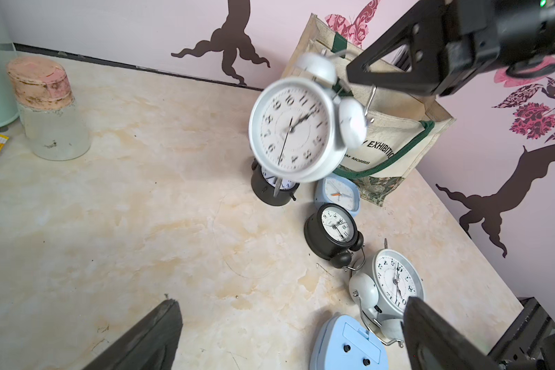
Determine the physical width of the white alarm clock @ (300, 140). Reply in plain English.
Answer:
Looks like 11.2 cm.
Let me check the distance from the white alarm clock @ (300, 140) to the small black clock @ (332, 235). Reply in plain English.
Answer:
Best guess: 20.4 cm.
